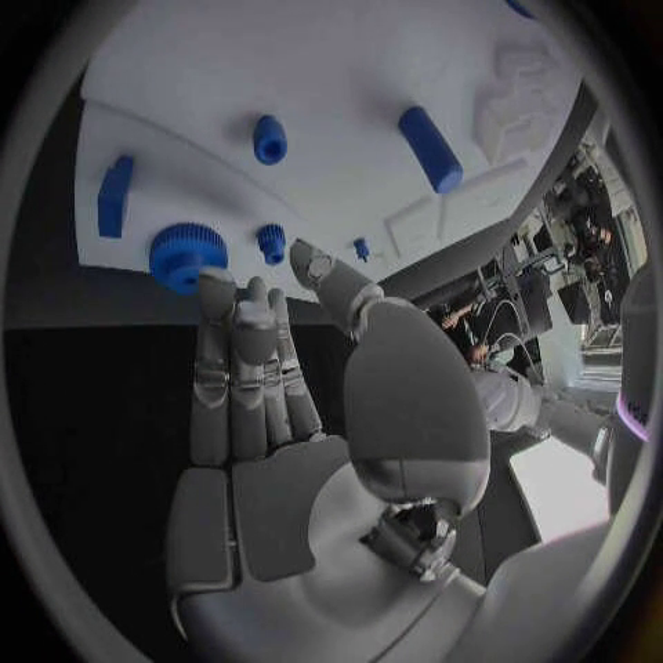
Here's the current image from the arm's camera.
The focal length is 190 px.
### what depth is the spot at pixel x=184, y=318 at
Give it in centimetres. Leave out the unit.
21.9

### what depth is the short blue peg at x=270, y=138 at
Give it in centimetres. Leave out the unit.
5.2

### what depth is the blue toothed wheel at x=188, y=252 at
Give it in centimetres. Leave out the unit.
10.3

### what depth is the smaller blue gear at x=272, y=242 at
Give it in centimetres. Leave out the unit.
12.7

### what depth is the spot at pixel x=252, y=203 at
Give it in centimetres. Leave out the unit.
10.5

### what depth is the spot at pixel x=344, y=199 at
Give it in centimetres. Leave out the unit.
12.8

